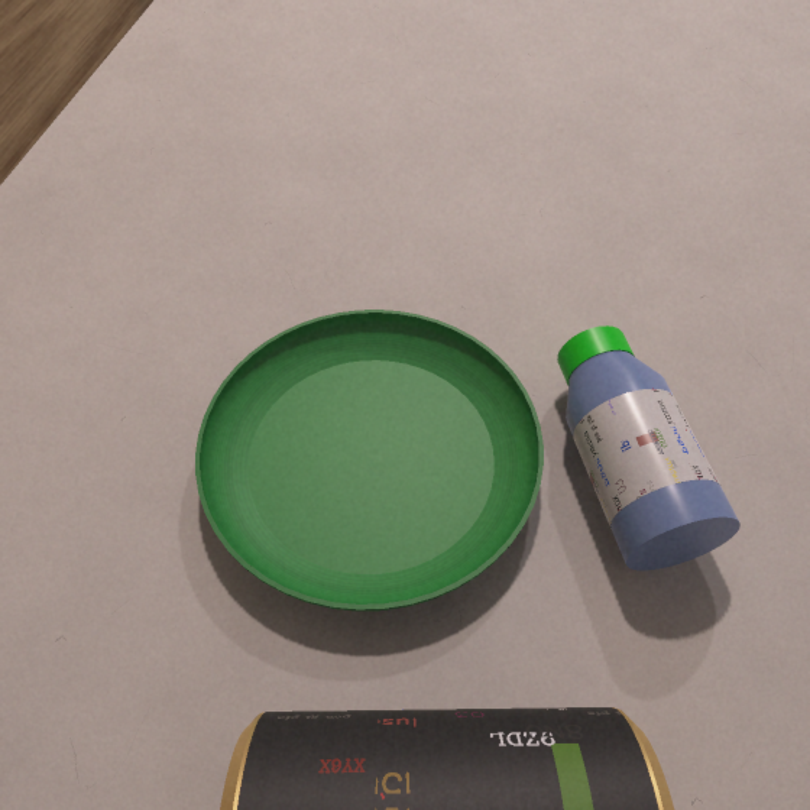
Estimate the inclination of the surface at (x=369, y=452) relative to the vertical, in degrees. About 90 degrees.
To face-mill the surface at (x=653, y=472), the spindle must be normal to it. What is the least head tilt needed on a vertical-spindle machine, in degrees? About 22 degrees.
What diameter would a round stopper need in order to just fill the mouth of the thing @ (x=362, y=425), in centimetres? About 14 centimetres.
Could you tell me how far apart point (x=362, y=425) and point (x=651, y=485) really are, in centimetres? About 12 centimetres.
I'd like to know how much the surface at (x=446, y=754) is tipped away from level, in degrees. About 33 degrees.
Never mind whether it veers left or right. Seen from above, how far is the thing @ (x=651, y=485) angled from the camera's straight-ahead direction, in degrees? About 13 degrees.
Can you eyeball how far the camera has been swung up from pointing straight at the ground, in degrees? About 34 degrees.
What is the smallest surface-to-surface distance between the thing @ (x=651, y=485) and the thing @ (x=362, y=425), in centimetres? About 1 centimetre.
